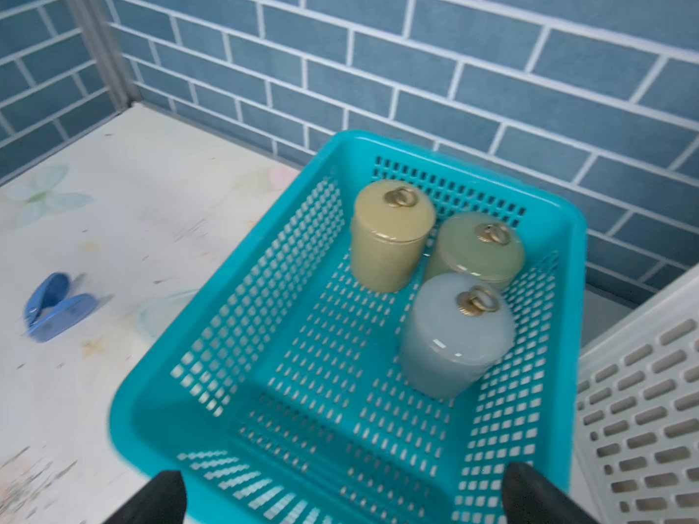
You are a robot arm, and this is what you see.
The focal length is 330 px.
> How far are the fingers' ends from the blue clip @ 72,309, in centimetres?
~36.2 cm
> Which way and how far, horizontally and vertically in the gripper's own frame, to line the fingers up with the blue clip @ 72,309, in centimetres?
26.9 cm left; 8.2 cm down
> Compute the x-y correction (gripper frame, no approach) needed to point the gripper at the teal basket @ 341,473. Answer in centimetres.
0.6 cm right; 16.9 cm down
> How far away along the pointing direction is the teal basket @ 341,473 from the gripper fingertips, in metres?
~0.124 m
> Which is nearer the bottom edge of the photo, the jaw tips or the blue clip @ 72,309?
the jaw tips
